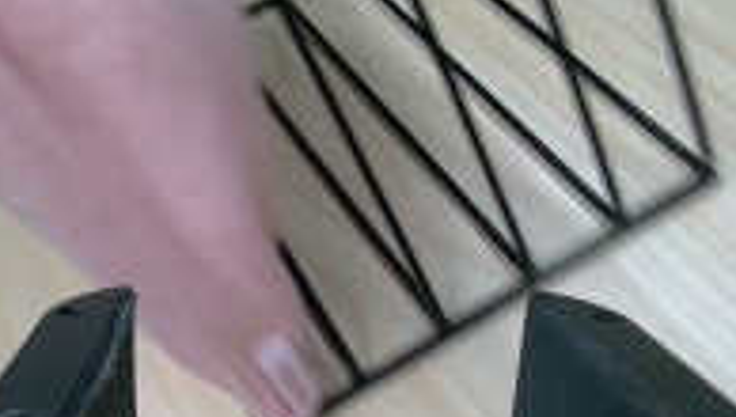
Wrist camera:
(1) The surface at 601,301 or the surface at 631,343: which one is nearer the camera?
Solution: surface at 631,343
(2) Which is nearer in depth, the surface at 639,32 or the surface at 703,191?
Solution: surface at 703,191
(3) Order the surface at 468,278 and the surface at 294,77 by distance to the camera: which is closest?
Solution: surface at 468,278
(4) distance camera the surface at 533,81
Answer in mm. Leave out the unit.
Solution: 311
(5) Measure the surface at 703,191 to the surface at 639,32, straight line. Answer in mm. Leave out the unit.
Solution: 70
